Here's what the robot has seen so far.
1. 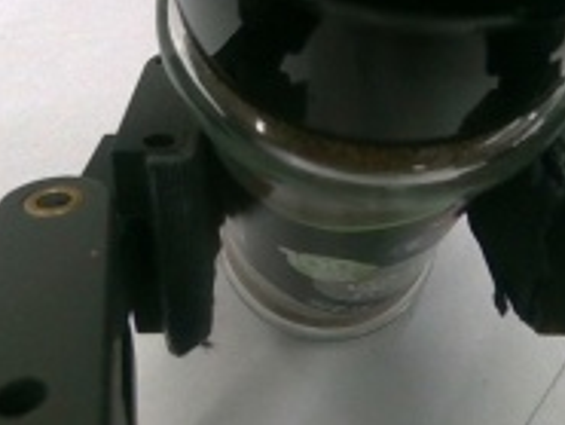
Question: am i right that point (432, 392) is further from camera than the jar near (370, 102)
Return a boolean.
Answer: true

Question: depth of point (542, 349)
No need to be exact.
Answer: about 5 inches

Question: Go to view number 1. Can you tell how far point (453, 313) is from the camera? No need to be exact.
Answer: about 5 inches

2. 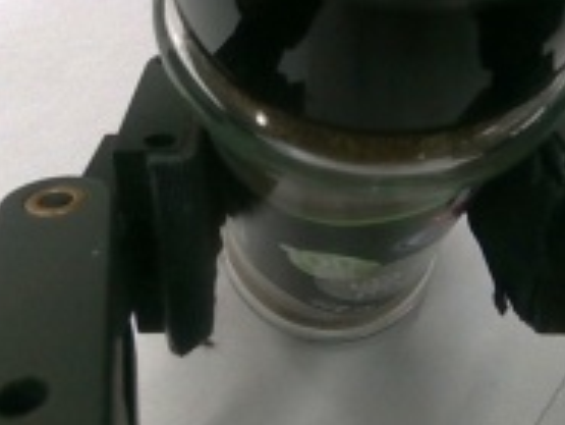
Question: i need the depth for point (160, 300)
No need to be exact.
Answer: about 3 inches

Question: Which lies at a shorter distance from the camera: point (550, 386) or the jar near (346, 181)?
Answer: the jar near (346, 181)

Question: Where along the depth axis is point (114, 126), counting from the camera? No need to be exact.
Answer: about 6 inches

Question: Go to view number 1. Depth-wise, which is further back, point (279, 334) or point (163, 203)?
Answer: point (279, 334)

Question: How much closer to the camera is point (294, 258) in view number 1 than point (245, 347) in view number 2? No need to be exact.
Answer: 2 inches

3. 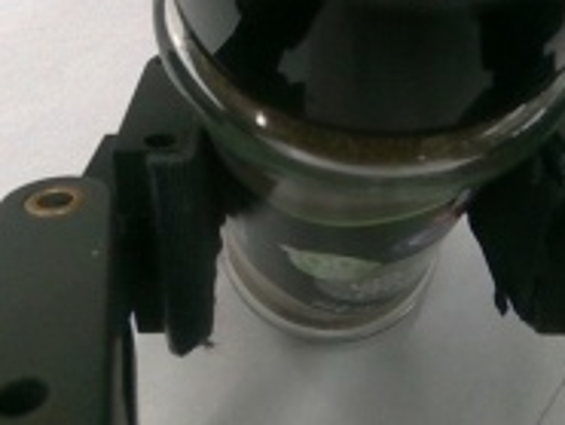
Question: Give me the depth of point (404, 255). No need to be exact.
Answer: about 3 inches

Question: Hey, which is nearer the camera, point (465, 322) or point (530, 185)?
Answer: point (530, 185)

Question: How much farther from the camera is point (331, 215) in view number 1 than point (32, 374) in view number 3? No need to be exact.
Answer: 1 inch

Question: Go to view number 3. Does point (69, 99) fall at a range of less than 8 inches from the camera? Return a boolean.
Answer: true

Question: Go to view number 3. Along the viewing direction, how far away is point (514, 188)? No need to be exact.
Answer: about 3 inches

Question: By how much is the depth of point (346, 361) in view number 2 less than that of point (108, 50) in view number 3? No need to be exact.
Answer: 1 inch

